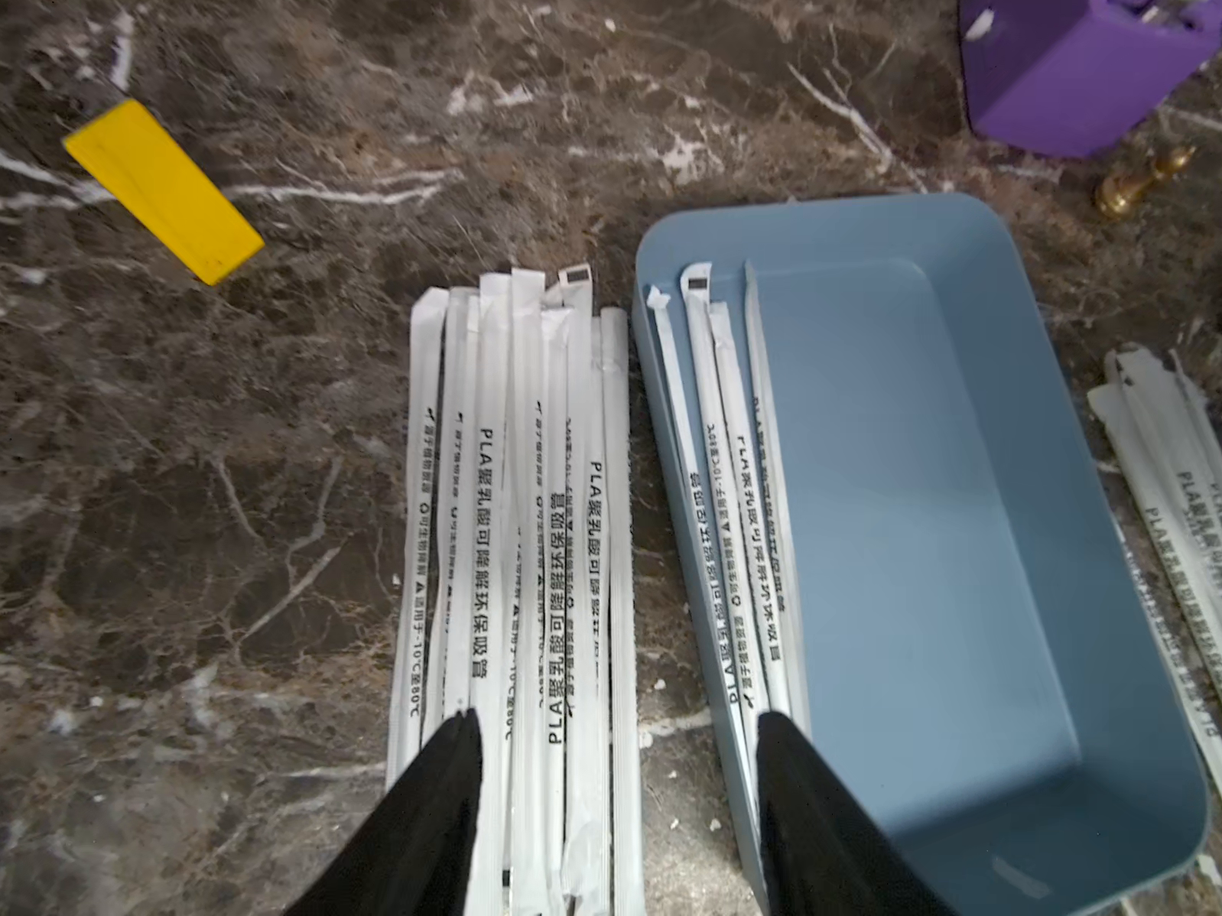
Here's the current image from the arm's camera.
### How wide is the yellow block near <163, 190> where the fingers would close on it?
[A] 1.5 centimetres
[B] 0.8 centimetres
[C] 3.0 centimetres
[C]

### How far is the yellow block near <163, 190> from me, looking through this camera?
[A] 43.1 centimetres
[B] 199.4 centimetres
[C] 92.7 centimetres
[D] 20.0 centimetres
[D]

